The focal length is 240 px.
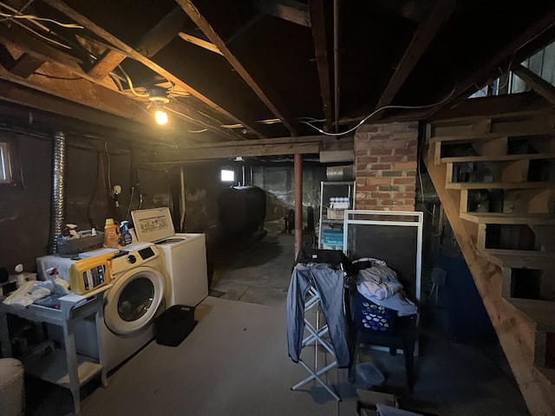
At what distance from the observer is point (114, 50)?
116 centimetres

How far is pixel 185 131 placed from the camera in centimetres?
285

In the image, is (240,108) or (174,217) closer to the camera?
(240,108)

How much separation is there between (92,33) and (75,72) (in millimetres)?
298

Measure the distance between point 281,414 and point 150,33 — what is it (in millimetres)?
2272

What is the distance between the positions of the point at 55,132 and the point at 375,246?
10.4 ft

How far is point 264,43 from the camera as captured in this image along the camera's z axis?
4.34 ft

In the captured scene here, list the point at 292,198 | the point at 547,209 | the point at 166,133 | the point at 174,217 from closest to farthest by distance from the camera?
the point at 547,209 → the point at 166,133 → the point at 174,217 → the point at 292,198

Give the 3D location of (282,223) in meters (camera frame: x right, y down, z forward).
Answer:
(0.15, 0.48, 7.54)

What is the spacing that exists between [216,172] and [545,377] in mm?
5494

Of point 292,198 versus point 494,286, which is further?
point 292,198

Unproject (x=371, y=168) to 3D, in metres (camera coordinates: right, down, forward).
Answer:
(0.92, -0.39, 2.34)

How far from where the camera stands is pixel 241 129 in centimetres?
291

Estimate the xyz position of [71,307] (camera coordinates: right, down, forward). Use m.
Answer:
(-1.30, 0.63, 1.51)

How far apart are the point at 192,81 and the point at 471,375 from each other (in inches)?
117

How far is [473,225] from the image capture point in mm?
1571

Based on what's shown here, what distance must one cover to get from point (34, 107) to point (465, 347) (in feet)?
13.8

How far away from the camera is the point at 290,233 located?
7309 millimetres

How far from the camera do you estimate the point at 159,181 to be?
12.4ft

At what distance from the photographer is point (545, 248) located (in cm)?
144

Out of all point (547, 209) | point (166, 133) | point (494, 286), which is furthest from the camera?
point (166, 133)

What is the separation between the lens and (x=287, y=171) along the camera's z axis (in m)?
7.38

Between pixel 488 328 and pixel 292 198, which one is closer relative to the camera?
pixel 488 328
